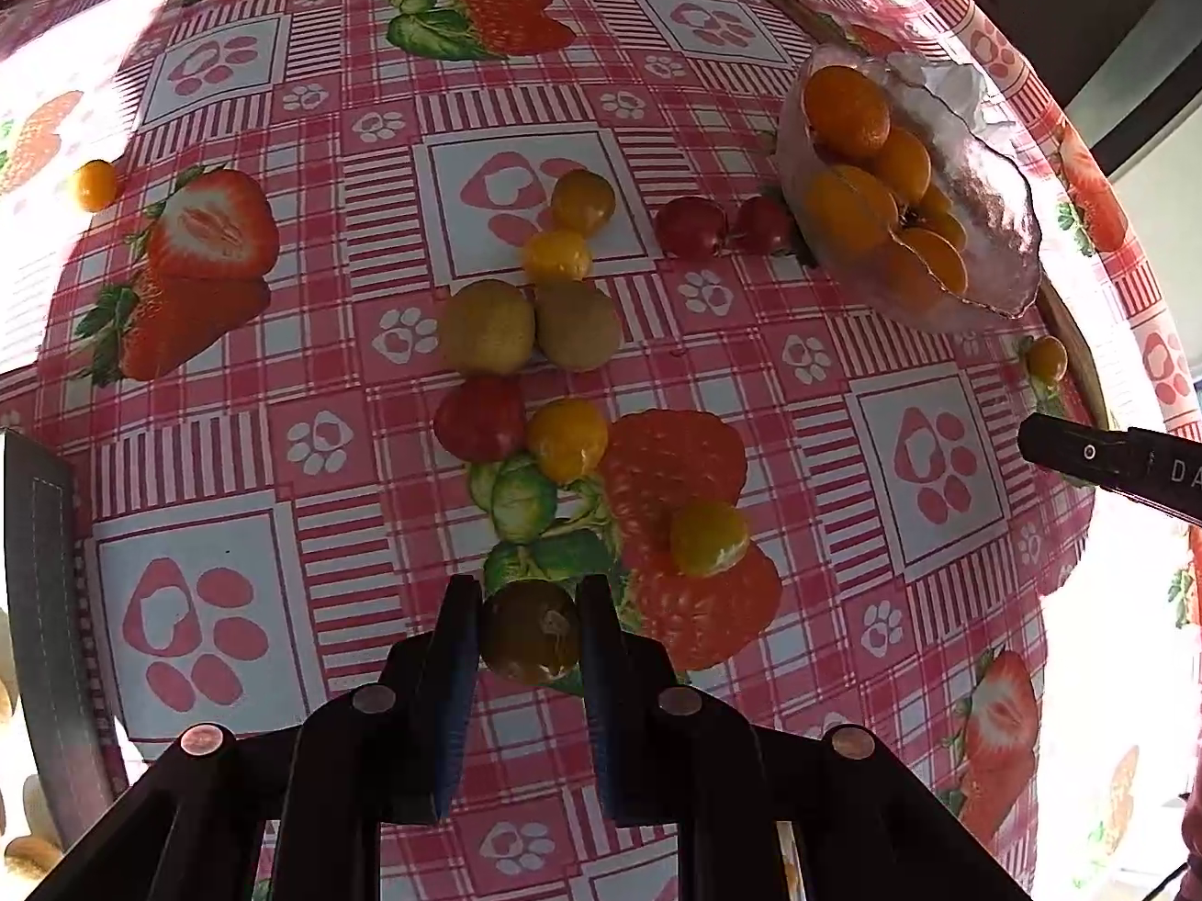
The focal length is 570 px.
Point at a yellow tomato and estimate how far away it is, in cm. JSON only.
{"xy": [710, 538], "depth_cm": 13.9}
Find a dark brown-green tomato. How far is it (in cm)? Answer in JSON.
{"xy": [531, 633], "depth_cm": 11.2}
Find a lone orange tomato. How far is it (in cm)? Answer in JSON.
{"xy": [95, 183], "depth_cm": 15.4}
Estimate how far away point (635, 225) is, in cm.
18.3
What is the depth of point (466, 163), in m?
0.184
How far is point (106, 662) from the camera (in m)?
0.127
